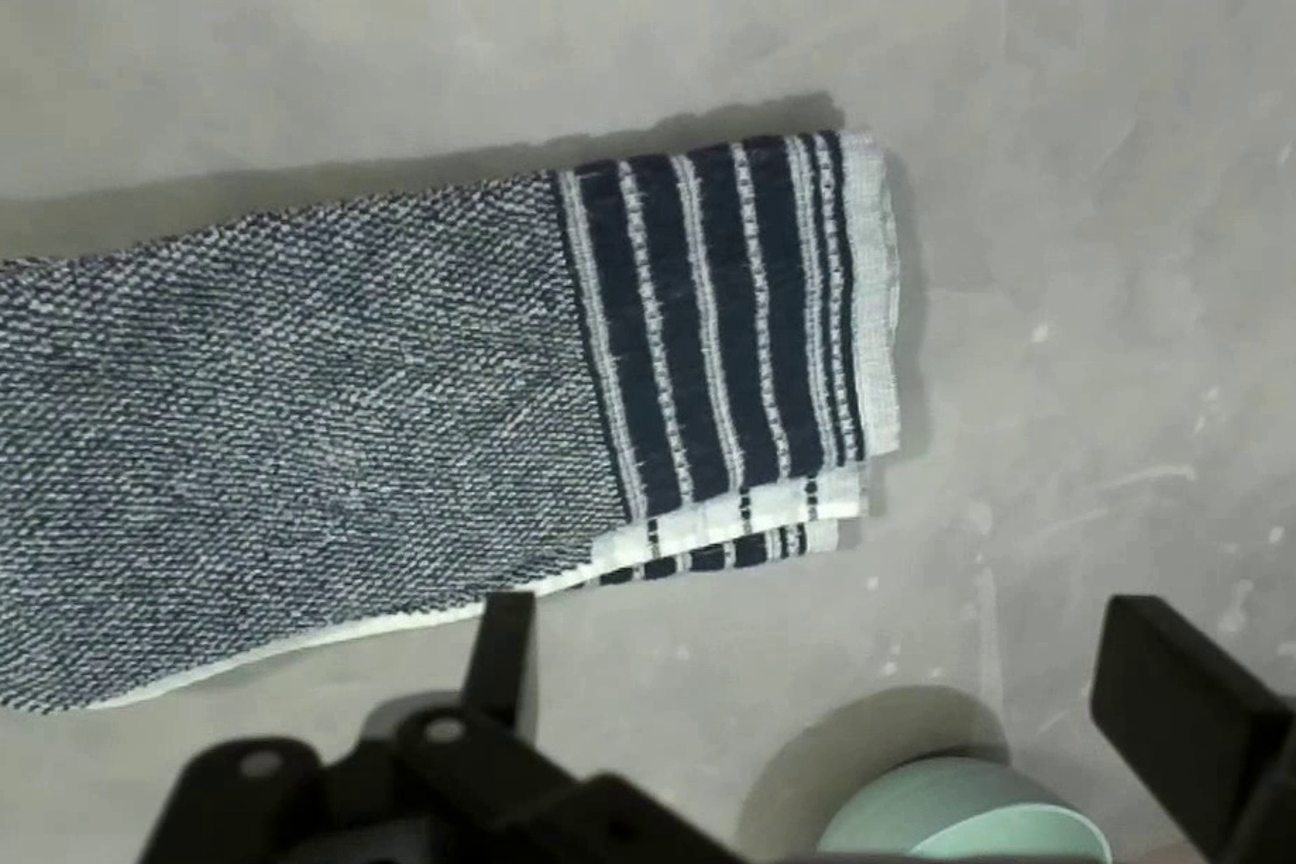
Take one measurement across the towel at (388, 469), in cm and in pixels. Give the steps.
Real size ≈ 15.3 cm
Opposite edges: (344, 204), (415, 625)
Size in the image = sqrt((415 - 344)^2 + (625 - 204)^2) = 427 px
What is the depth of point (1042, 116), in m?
0.395
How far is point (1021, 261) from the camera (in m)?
0.423
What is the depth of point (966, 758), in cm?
53.4
